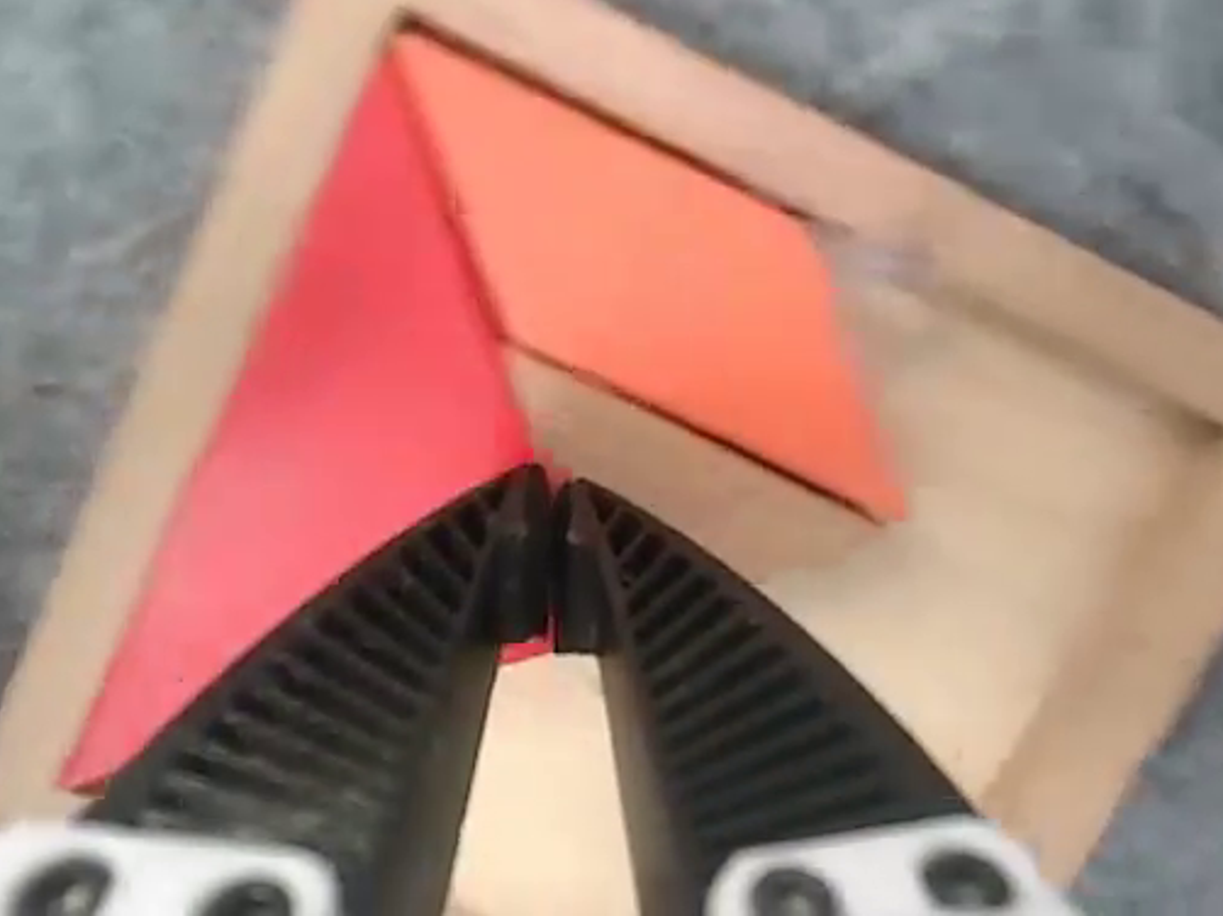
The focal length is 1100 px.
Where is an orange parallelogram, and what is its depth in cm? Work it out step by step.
Pixel: (649, 269)
Edge pixels: (599, 382), (701, 172)
Size in pixels = sqrt((701 - 599)^2 + (382 - 172)^2) = 233 px
True size: about 2.7 cm
Depth = focal length * true size / size in pixels = 1100 * 2.7 / 233 = 12.7 cm
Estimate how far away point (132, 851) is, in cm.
7.3
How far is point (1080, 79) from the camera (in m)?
0.125
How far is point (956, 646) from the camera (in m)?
0.136
